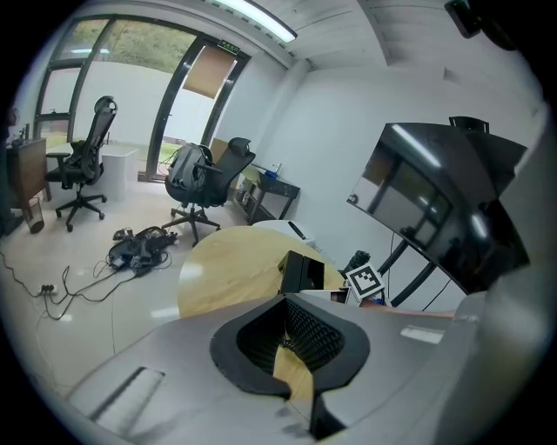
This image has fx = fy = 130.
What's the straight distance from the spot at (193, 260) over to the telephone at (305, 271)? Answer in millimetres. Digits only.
280

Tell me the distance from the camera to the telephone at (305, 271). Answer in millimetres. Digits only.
324

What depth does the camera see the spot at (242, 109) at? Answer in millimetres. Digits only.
1556

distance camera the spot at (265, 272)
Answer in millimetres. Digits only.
363

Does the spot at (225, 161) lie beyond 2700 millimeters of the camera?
no

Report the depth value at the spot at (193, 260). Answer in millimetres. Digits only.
278

